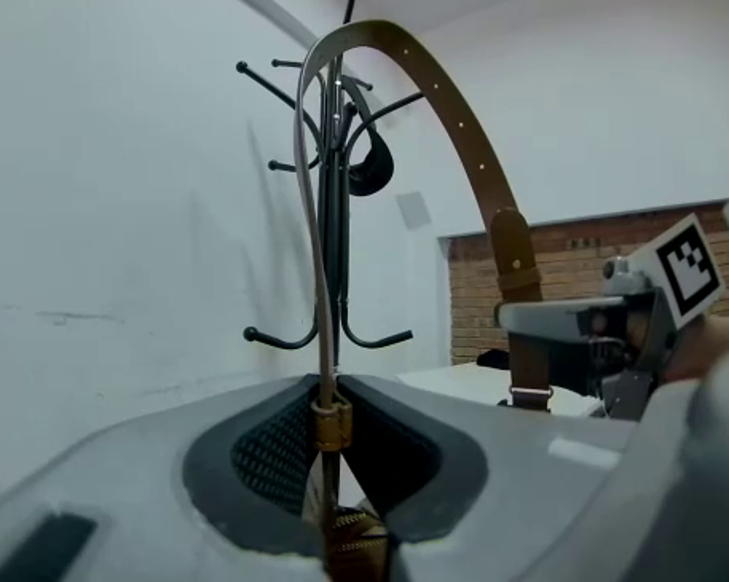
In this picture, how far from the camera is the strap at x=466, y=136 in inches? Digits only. 7.9
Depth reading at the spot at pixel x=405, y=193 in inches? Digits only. 48.7
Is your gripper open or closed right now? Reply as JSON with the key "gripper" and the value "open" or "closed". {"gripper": "closed"}
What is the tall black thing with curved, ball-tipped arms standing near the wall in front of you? It is a coat stand.
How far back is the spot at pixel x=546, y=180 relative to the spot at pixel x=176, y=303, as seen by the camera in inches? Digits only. 25.2
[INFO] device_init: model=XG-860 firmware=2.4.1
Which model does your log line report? Model XG-860
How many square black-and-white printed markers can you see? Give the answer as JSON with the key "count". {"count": 1}
